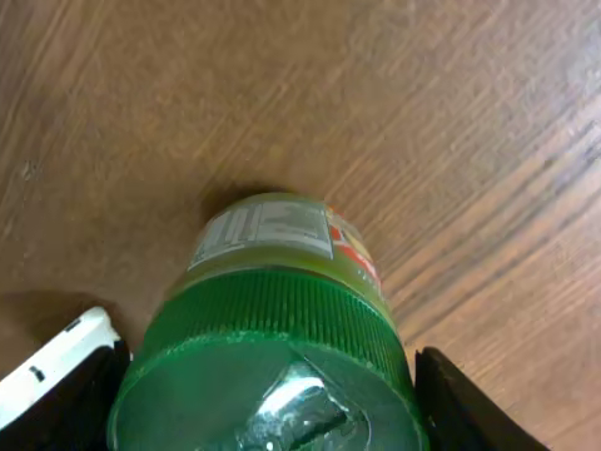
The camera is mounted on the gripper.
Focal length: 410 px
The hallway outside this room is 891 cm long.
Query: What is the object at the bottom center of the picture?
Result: It is a container with a green ridged lid and a label on its side.
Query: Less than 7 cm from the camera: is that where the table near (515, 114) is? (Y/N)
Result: N
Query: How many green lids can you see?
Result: There is one green lid.
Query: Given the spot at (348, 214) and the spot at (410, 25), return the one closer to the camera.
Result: spot at (410, 25)
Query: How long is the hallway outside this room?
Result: The hallway is 891 cm long.
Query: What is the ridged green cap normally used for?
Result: Closing a container
